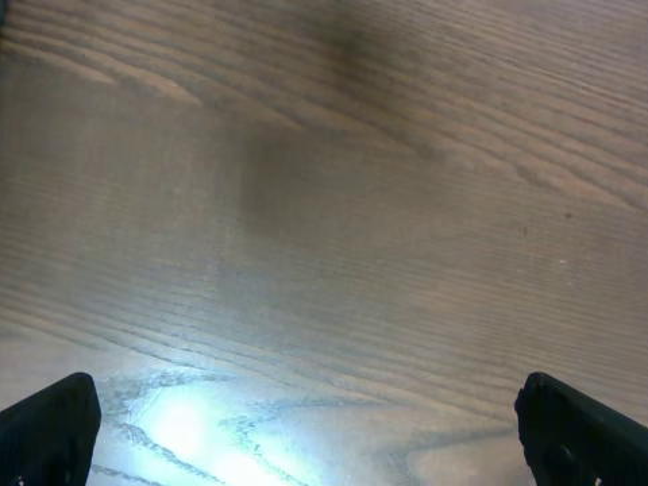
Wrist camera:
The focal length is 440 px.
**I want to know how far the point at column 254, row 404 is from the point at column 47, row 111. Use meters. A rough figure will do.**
~0.25 meters

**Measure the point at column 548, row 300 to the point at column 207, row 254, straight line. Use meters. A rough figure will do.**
~0.26 meters

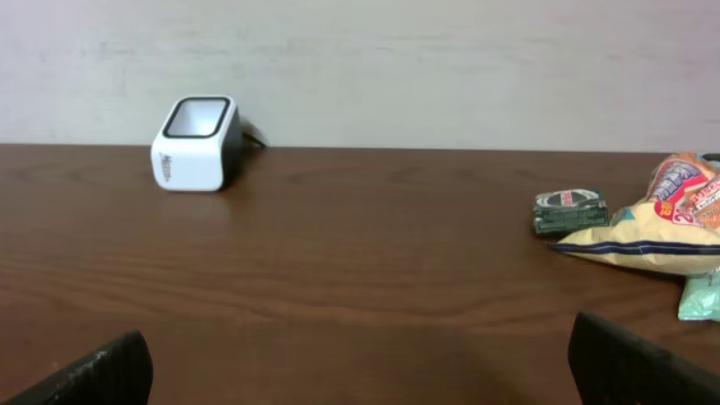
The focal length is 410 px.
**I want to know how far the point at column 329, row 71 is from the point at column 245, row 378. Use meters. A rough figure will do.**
~0.42 meters

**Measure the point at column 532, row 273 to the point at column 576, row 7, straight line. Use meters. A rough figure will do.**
~0.35 meters

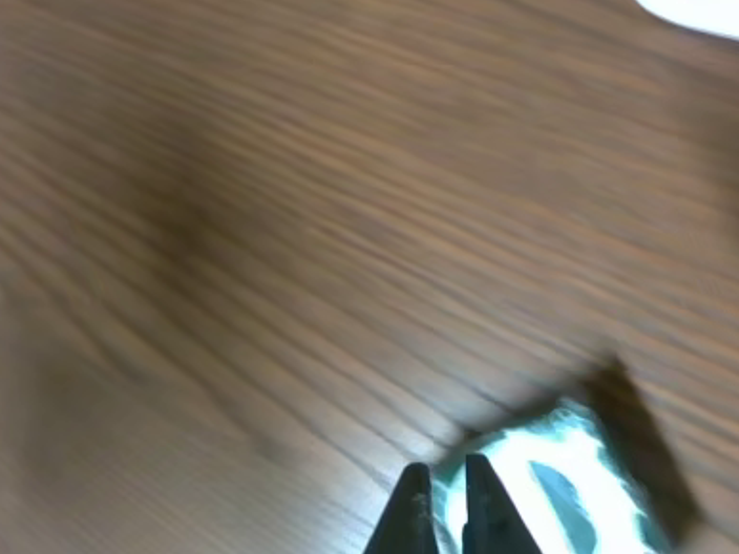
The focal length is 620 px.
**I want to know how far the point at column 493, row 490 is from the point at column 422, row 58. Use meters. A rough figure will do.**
~0.19 meters

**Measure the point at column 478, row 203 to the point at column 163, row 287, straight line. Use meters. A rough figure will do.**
~0.15 meters

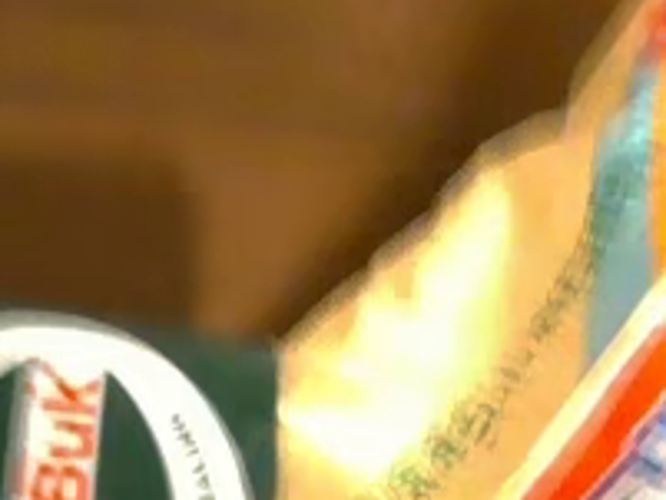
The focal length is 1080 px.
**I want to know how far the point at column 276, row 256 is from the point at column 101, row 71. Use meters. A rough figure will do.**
~0.05 meters

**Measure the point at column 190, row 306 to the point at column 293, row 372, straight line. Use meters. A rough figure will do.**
~0.02 meters

